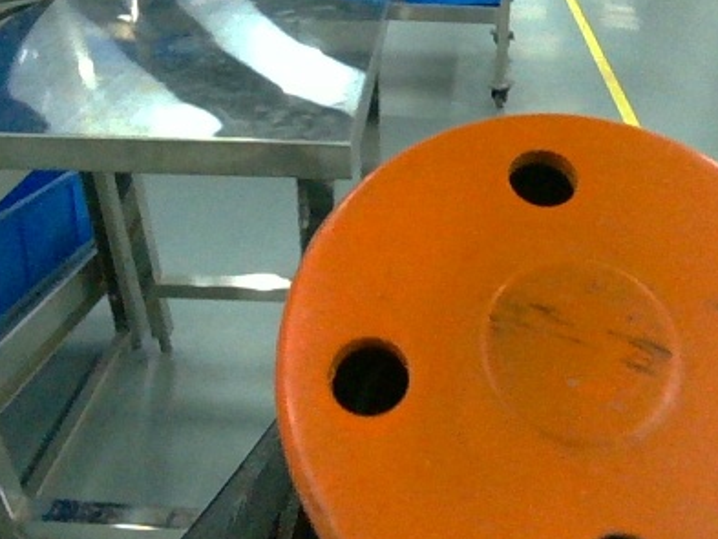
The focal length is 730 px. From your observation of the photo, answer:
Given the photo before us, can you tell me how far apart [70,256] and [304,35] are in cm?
79.9

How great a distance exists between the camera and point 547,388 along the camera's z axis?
75mm

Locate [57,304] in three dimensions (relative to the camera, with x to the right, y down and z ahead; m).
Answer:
(-0.551, 0.062, 1.389)

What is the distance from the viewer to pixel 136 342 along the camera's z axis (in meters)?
1.624

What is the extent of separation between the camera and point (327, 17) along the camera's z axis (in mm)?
1070

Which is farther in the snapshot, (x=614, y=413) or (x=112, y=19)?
(x=112, y=19)

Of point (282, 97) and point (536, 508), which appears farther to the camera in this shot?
point (282, 97)

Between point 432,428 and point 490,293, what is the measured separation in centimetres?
1.6

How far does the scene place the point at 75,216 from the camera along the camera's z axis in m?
1.534

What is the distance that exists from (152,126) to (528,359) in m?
0.712

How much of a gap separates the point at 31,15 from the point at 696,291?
119.2 centimetres

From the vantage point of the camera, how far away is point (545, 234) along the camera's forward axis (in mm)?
79

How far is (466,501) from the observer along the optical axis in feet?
0.235

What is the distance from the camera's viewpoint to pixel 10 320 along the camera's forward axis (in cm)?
132.3

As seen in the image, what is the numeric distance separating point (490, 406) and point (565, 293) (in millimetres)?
14

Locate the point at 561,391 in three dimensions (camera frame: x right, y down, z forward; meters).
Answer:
(0.021, 0.013, 0.075)

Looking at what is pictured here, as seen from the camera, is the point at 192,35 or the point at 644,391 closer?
the point at 644,391

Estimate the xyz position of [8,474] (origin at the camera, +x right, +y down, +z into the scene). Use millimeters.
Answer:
(-477, 279, 1049)

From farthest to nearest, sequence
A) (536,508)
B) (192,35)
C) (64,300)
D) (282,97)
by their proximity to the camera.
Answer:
(64,300) > (192,35) > (282,97) > (536,508)

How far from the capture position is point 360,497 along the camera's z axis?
0.233 feet

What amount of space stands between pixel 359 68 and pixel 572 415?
84.5cm

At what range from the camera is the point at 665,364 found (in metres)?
0.074

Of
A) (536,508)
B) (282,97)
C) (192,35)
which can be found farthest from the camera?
(192,35)
